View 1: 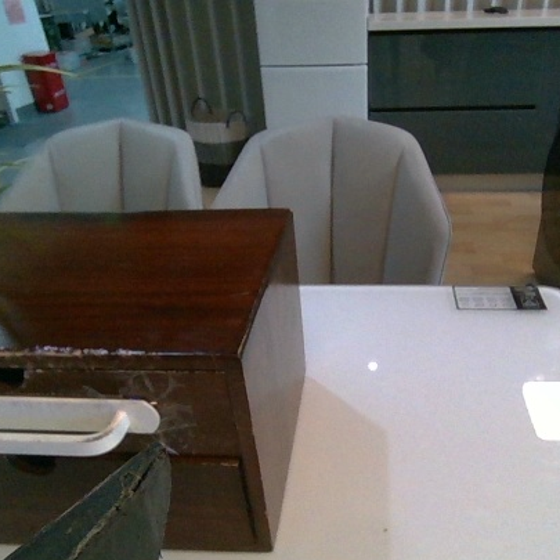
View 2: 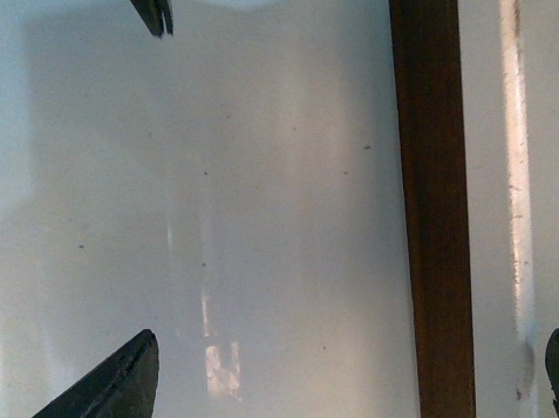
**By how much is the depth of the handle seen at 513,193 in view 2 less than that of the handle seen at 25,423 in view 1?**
263 mm

